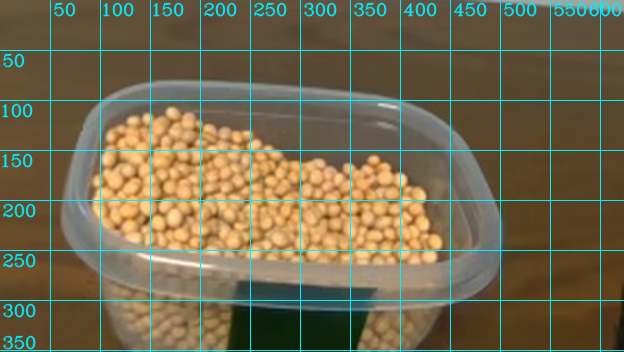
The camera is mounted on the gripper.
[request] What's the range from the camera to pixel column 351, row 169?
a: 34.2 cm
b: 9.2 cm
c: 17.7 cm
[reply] a
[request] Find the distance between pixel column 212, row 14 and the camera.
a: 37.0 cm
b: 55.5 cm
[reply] b
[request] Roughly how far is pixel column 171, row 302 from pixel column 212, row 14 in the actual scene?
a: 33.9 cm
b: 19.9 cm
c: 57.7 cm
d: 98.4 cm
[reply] a
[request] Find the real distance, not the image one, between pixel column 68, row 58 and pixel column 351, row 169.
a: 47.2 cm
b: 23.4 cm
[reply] b
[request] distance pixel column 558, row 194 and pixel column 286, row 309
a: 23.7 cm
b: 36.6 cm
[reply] a
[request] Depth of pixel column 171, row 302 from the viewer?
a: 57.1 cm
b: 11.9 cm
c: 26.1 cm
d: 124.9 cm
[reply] c
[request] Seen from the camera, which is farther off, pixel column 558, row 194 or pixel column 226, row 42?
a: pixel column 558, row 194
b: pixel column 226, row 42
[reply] b
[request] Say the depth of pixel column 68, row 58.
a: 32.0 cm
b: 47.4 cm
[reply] b
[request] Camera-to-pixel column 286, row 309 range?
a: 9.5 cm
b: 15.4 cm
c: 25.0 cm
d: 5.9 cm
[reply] c
